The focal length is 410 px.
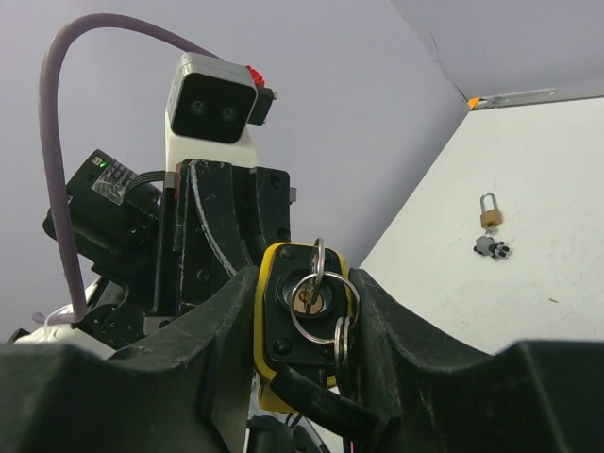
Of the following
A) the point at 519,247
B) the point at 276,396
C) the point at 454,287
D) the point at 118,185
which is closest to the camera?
the point at 276,396

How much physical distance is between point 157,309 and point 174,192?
0.211 ft

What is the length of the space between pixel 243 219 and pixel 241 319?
0.123m

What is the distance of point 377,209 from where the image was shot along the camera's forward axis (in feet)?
2.912

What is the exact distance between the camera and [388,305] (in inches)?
4.08

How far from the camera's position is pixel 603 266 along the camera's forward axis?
0.479 metres

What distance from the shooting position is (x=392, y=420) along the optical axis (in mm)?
74

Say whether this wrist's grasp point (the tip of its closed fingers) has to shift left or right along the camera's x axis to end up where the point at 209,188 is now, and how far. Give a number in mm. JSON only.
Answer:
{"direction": "left", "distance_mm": 48}

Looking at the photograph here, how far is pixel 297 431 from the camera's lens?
66.4 centimetres

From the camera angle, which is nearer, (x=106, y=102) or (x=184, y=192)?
(x=184, y=192)

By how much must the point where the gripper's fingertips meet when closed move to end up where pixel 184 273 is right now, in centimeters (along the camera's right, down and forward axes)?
(-6.1, 0.6, 6.2)

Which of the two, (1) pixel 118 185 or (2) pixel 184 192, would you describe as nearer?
(2) pixel 184 192

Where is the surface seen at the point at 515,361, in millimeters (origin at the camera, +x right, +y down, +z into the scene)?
(19, 12, 36)

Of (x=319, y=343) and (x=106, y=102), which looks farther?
(x=106, y=102)

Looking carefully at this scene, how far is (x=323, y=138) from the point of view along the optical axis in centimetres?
81.2

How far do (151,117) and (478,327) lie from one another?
599mm

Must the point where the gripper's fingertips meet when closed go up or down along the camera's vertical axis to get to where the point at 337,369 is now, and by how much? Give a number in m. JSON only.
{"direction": "down", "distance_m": 0.023}

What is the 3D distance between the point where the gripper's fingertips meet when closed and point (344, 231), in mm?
723

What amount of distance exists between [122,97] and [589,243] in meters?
0.710

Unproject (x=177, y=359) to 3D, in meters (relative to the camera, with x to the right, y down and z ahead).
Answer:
(-0.020, 0.022, 0.068)

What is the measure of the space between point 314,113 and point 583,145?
45.6cm

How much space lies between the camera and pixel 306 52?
769 mm

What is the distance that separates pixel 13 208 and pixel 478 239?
0.718 metres

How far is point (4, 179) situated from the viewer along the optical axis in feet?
2.016

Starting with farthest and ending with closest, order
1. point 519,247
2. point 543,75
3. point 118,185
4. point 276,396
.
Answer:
point 543,75 → point 519,247 → point 118,185 → point 276,396

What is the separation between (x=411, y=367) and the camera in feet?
0.206

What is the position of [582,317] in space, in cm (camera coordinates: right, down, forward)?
(32.5, 10.5, 46.2)
